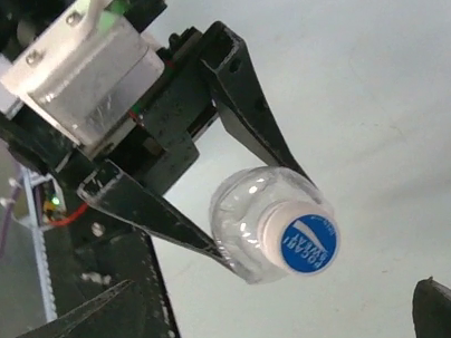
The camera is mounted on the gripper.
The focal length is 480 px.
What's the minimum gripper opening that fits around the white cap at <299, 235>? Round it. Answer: About 3 cm across.
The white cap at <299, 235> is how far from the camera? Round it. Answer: It's about 19 cm away.
